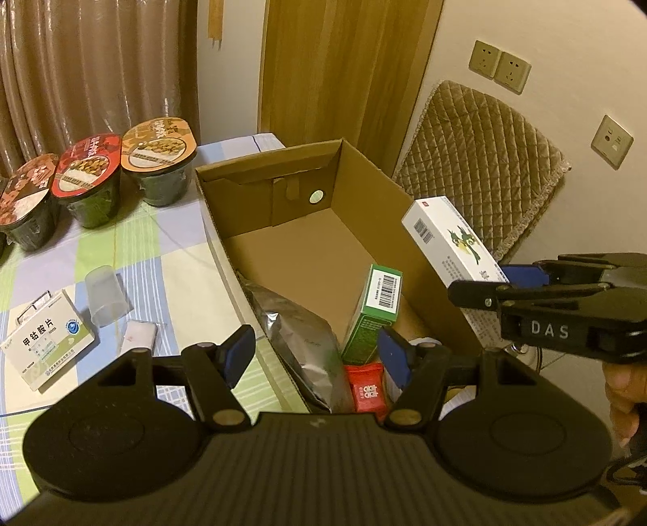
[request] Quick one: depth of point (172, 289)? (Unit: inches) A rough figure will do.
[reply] The estimated depth of point (172, 289) from the camera is 14in.
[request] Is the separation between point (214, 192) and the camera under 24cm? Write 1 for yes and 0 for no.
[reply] 0
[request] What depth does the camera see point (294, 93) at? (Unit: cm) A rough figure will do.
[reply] The range from the camera to point (294, 93) is 62cm.
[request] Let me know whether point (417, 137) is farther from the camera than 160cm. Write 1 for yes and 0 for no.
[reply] 0
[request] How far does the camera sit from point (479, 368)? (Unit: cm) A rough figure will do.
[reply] From where the picture was taken, point (479, 368) is about 8cm away.
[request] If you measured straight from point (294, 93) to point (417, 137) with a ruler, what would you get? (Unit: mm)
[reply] The Euclidean distance from point (294, 93) to point (417, 137) measures 374mm.
